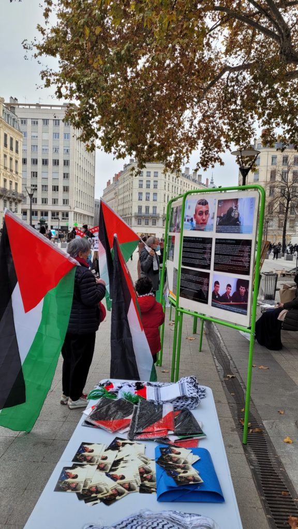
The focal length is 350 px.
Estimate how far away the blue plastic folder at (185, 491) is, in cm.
168.0
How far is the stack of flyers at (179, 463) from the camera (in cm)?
187.5
